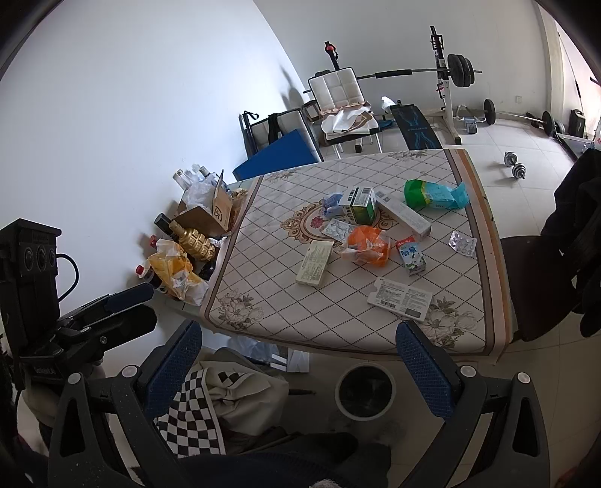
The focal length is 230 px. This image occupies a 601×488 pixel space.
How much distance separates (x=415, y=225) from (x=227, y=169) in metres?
1.048

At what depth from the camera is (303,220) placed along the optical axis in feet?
2.492

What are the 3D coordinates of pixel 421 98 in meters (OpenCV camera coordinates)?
(1.281, -1.629, 1.744)

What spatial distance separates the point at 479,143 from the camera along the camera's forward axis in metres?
1.482

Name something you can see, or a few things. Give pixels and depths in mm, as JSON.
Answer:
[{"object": "bin", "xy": [365, 388], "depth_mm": 929}, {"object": "checkered cloth", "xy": [210, 406], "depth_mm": 669}]

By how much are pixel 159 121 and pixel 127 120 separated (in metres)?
0.170

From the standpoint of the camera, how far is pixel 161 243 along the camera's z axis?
2.051ft

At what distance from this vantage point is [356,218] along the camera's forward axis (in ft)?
2.051

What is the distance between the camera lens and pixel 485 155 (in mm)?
1392

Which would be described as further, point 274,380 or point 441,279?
point 274,380

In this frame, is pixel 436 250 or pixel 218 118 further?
pixel 218 118

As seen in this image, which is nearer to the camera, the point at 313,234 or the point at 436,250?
the point at 436,250

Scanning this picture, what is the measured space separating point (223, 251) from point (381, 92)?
2.271 m

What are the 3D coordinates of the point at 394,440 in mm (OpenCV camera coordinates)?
(461, 881, 768)

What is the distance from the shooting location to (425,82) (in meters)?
1.569

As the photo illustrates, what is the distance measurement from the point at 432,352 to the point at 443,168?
76.8cm

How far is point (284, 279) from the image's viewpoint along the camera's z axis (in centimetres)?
66.0

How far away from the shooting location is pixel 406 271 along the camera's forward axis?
52.0 centimetres
